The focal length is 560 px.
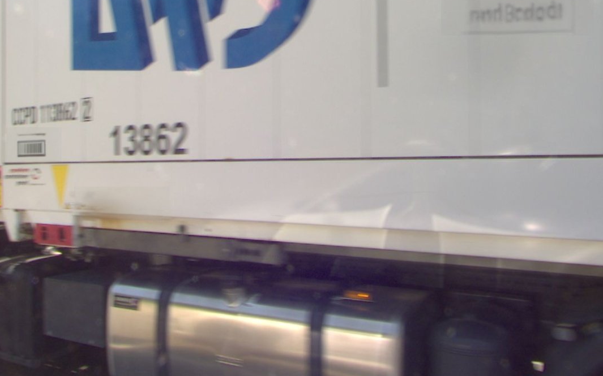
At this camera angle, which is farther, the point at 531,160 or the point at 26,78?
the point at 26,78

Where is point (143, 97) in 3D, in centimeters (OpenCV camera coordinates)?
(-80, -44, 273)

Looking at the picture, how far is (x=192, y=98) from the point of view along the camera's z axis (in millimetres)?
2597

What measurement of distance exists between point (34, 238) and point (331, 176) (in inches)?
85.9

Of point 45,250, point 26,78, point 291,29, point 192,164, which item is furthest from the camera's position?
point 45,250

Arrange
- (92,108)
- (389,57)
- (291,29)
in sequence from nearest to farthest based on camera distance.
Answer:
(389,57), (291,29), (92,108)

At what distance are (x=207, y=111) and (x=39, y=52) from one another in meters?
1.27

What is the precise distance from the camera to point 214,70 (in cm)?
256

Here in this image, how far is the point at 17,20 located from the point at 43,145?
0.81 m

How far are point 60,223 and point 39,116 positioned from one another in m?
0.61

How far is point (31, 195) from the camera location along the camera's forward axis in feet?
10.7

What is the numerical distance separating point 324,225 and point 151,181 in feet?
3.14

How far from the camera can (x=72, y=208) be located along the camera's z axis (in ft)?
9.76

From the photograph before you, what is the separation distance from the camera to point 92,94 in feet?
9.51

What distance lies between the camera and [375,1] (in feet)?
7.21

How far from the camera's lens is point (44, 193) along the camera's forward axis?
3095 millimetres

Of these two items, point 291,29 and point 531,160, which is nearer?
point 531,160

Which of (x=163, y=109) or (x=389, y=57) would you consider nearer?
(x=389, y=57)

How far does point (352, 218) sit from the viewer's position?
227cm

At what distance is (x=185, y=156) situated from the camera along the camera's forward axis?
2623 millimetres

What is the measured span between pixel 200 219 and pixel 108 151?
67 cm

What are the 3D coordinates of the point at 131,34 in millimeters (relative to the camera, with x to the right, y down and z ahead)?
(-877, -762, 2760)

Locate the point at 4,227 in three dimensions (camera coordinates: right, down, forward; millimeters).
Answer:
(-1848, 237, 3307)
